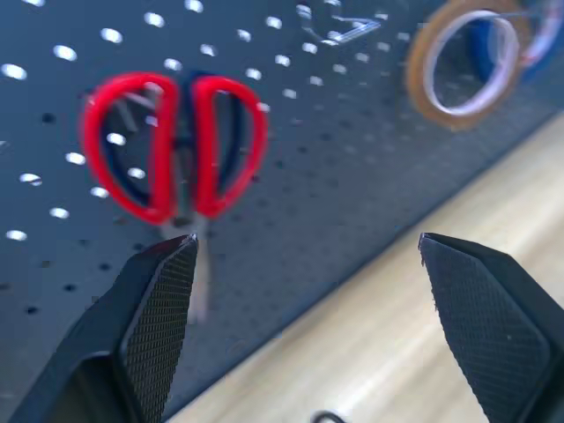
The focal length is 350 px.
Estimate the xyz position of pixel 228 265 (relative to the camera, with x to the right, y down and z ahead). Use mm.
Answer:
(-44, 44, 288)

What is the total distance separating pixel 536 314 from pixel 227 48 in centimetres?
19.5

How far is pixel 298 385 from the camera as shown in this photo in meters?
0.321

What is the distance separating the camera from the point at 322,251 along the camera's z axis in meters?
0.351

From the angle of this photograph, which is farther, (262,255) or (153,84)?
(262,255)

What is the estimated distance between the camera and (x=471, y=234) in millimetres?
403

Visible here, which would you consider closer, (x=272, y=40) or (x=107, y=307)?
(x=107, y=307)

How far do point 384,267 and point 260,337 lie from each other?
15.9cm

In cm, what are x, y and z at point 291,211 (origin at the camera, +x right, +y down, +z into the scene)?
(0.8, -0.2, 29.8)

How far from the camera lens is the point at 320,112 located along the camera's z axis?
0.262m

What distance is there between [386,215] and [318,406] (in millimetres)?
204

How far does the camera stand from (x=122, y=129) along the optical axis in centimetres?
18.0

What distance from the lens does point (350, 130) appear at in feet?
0.950

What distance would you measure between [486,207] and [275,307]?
0.292 metres

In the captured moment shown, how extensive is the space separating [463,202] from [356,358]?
25.2 centimetres

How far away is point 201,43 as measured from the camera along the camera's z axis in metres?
0.191

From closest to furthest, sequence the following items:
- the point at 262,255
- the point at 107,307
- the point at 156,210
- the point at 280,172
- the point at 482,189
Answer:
the point at 107,307 < the point at 156,210 < the point at 280,172 < the point at 262,255 < the point at 482,189

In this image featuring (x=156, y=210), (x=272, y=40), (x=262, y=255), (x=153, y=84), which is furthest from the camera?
(x=262, y=255)

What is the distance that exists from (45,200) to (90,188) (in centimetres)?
2.3

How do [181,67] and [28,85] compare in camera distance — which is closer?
[28,85]

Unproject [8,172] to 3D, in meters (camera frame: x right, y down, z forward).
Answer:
(-0.136, -0.020, 0.171)

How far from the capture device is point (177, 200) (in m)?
0.196

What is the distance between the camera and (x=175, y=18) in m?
0.179
